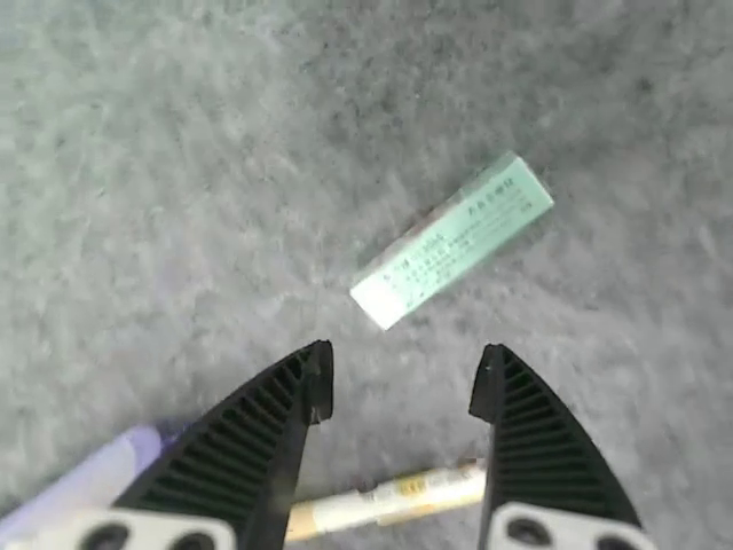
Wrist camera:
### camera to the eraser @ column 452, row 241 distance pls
0.143m

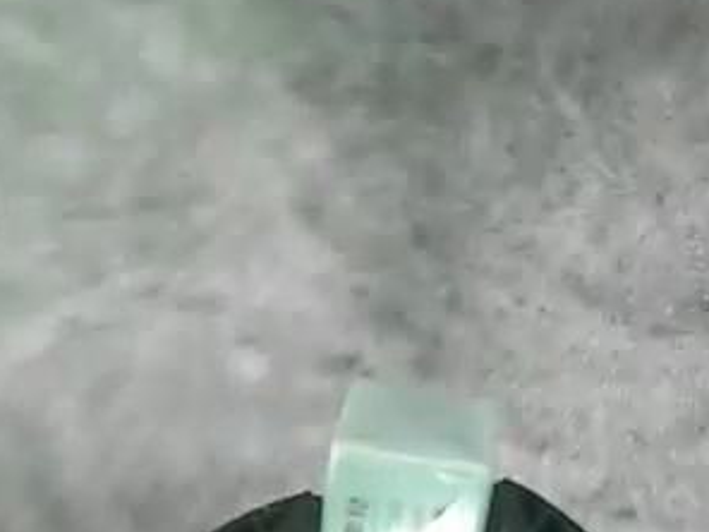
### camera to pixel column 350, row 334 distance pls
0.175m

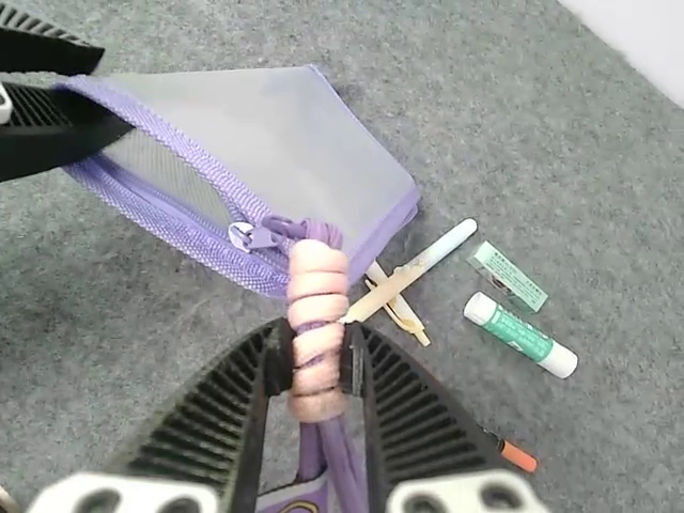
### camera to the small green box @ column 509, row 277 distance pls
0.337m

